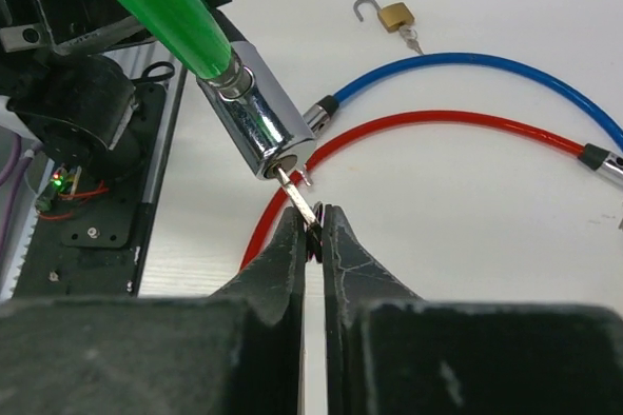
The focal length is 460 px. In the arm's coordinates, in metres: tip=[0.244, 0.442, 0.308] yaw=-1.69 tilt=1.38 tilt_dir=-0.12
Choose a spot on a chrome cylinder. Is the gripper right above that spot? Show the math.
Chrome cylinder: pixel (261, 125)
Spot straight below the gripper: (320, 336)
Error right in the picture ≈ -0.015 m
Error up in the picture ≈ 0.013 m
Picture right, in the arm's axes = (cos(yaw), sin(yaw)) = (cos(-1.69), sin(-1.69)) = (-0.119, -0.993)
Picture up, in the arm's axes = (-sin(yaw), cos(yaw)) = (0.993, -0.119)
Move = error right × picture right + error up × picture up = -0.015 × (-0.119, -0.993) + 0.013 × (0.993, -0.119) = (0.015, 0.013) m
New position = tip + move = (0.244, 0.442) + (0.015, 0.013) = (0.259, 0.455) m
Distance to move = √(0.015² + 0.013²) = 0.01985 m
Lined up (within 0.02 m)? 0.01985 < 0.02, so yes
